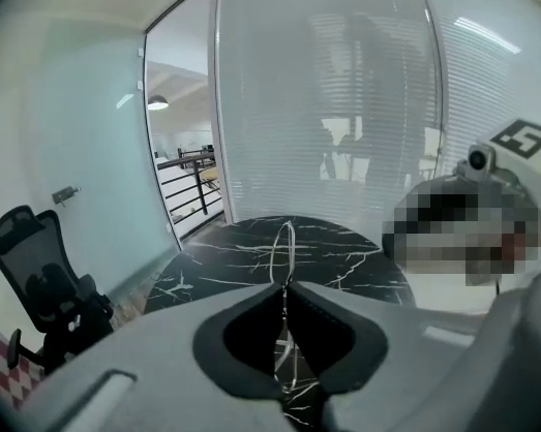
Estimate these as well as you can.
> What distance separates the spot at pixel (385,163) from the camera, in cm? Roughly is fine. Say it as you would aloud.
Fifty-six centimetres
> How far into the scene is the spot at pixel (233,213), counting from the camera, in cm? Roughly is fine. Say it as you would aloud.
One hundred four centimetres
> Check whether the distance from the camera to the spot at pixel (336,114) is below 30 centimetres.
No
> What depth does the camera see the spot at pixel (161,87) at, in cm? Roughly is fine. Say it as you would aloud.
Two hundred fourteen centimetres
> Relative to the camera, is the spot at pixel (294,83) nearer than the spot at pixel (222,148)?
Yes
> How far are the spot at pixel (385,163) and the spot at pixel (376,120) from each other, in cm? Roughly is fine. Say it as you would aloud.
Nineteen centimetres
